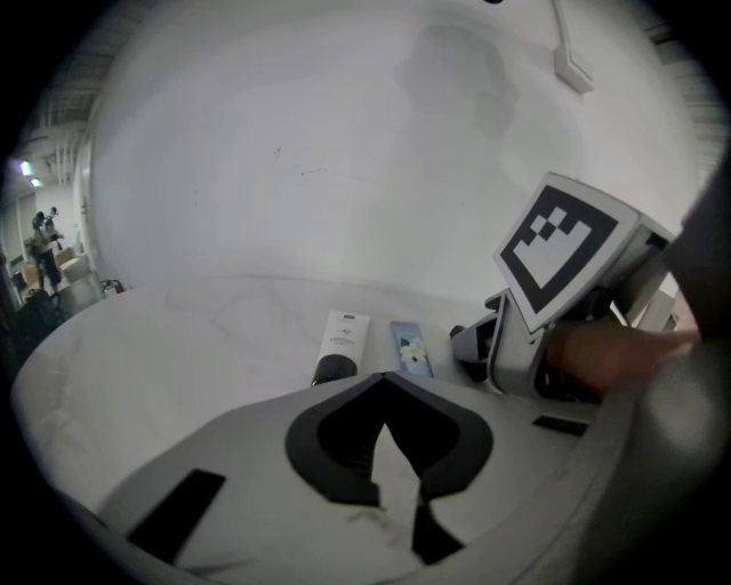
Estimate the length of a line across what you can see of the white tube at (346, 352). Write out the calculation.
Real size ≈ 3.7 cm
Edges: (321, 346), (362, 356)
Apparent size = √((362 - 321)² + (356 - 346)²) = 42 px
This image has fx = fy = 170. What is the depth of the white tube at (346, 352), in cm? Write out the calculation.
Depth = focal length · real size / apparent size = 170 · 3.7 / 42 = 15.0 cm
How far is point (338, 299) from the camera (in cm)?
24.8
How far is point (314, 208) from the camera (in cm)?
25.7
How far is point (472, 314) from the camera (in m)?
0.28
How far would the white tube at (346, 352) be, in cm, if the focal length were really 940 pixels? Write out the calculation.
Depth = focal length · real size / apparent size = 940 · 3.7 / 42 = 82.8 cm
